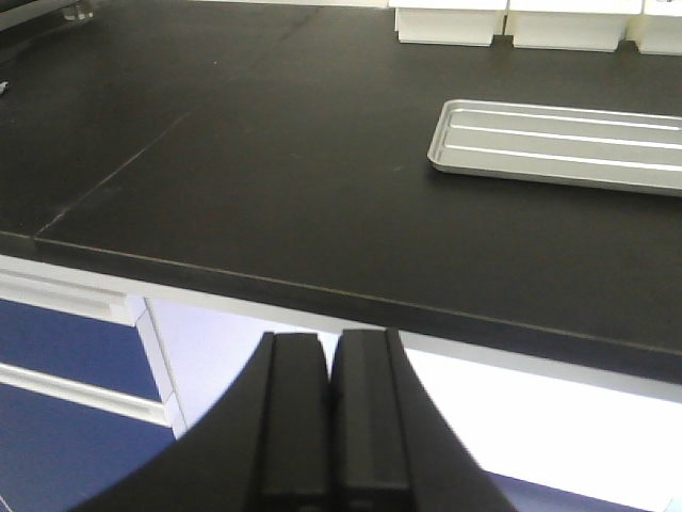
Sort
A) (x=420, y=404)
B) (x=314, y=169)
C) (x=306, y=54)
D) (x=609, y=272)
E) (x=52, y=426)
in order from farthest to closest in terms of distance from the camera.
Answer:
(x=306, y=54)
(x=52, y=426)
(x=314, y=169)
(x=609, y=272)
(x=420, y=404)

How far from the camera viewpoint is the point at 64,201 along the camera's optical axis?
433mm

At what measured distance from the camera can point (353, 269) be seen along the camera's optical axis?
34.7cm

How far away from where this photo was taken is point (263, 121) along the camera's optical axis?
21.51 inches

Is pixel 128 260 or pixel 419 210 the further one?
pixel 419 210

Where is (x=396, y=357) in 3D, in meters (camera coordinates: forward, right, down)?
(0.104, 0.014, 0.024)

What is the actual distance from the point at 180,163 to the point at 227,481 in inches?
17.18

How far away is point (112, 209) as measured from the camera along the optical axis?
1.377ft

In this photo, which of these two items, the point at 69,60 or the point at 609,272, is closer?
the point at 609,272

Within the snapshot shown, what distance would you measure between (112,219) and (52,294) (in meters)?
0.117

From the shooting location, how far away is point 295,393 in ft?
0.311

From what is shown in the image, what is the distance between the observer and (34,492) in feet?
2.438

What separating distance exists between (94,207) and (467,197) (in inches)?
11.70

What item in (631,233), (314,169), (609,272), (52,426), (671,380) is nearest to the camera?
(671,380)

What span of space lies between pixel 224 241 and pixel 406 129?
232 mm

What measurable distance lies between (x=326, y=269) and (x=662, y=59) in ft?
1.870

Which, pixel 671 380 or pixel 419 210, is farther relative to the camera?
pixel 419 210

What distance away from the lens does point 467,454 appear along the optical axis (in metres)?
0.076

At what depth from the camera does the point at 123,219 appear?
40.8 cm

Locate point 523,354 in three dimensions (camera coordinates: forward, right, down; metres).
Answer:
(0.312, 0.116, 0.070)

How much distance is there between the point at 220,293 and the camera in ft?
1.187

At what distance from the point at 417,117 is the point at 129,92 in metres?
0.347

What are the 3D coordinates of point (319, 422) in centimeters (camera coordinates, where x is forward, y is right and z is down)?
(8.7, -0.2, 3.1)
